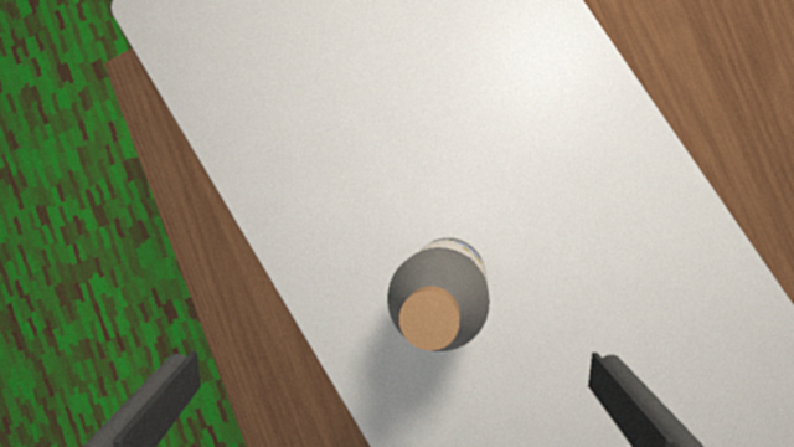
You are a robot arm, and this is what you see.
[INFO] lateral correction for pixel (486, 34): right
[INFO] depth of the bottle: 21.1 centimeters
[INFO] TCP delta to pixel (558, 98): right 13.2 centimeters, up 8.4 centimeters, forward 25.3 centimeters
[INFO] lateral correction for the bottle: right 2.0 centimeters
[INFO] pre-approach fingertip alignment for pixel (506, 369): right 9.4 centimeters, down 13.6 centimeters
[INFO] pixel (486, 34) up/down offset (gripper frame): up 13.6 centimeters
